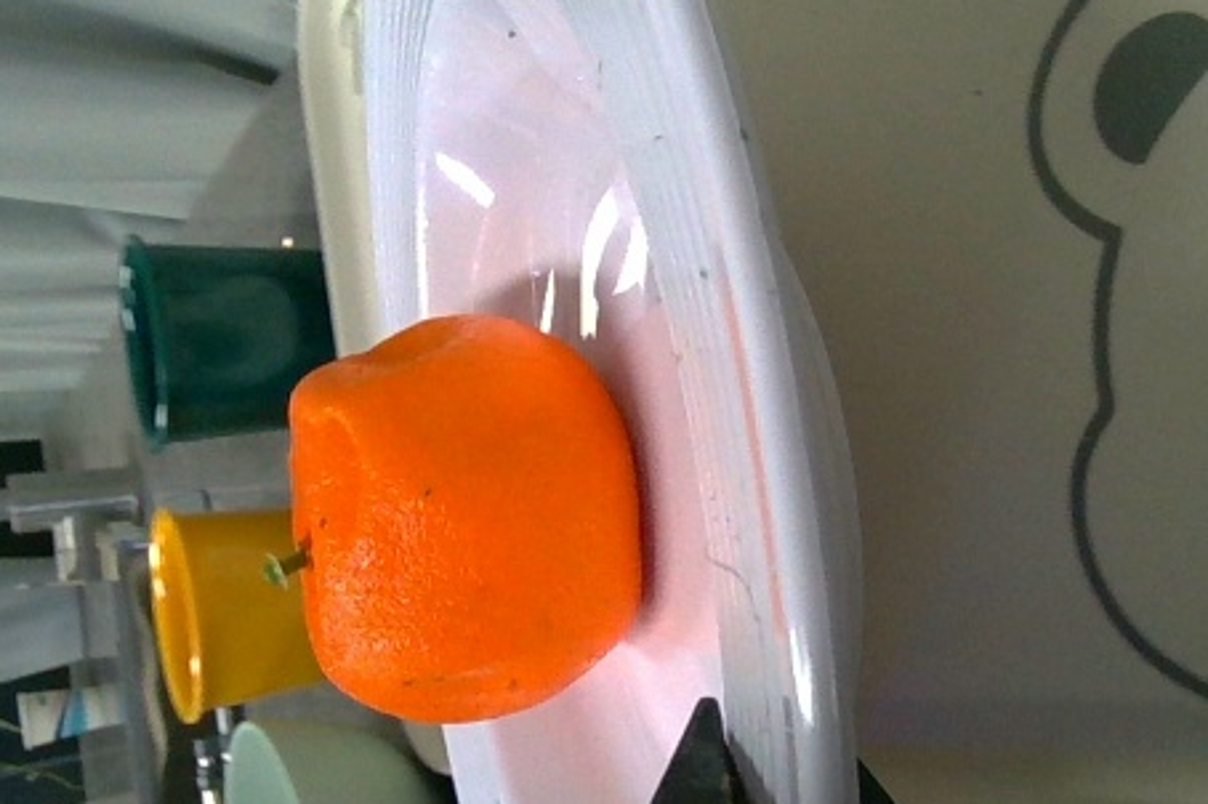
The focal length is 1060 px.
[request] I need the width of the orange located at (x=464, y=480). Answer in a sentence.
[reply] The real width of the orange located at (x=464, y=480) is roughly 0.054m.
